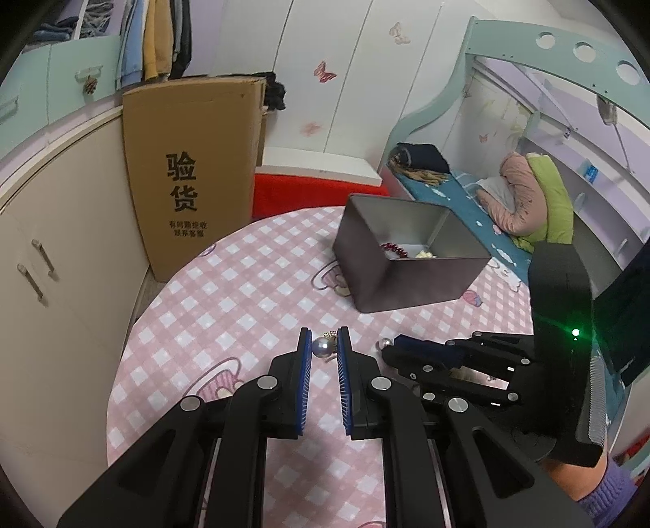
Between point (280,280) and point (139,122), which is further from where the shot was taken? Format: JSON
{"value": "point (139,122)"}
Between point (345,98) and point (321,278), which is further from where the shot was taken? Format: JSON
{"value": "point (345,98)"}
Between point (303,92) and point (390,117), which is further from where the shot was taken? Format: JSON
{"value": "point (390,117)"}
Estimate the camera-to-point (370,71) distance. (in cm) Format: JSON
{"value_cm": 107.7}
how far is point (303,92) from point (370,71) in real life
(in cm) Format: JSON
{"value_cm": 40.9}
